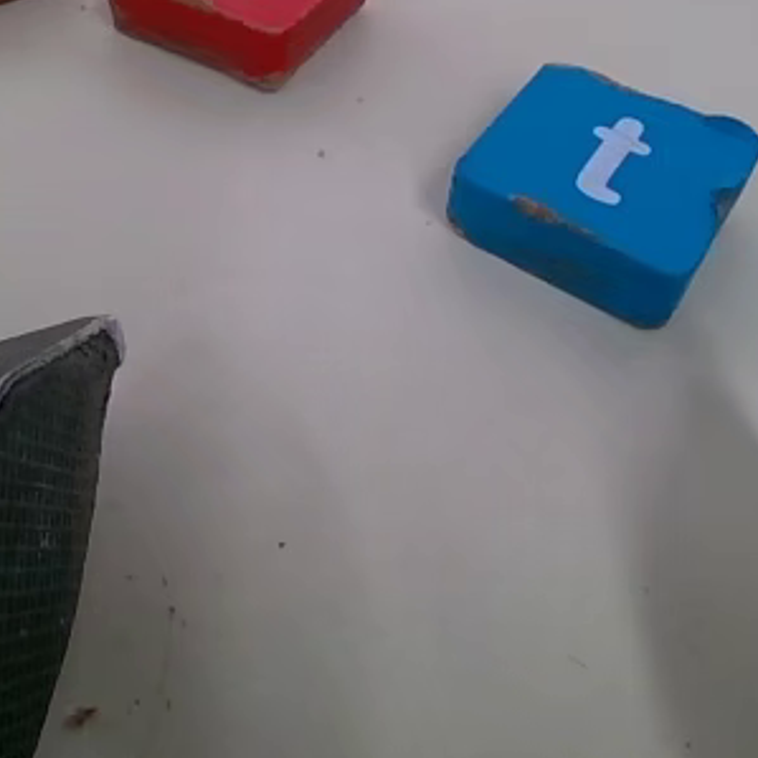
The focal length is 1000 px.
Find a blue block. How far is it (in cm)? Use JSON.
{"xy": [599, 186], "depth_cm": 12.9}
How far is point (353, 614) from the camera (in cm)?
10.1
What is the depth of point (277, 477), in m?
0.110
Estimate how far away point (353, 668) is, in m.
0.098
